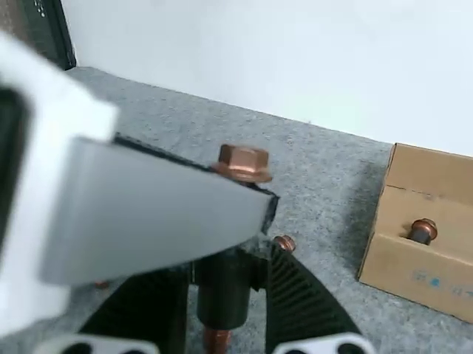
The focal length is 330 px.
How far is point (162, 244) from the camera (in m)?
0.066
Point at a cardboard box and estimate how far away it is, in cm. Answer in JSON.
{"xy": [427, 182], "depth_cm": 34.0}
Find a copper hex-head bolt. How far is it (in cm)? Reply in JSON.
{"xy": [244, 164], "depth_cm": 10.0}
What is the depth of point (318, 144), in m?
0.439
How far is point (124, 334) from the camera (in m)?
0.075
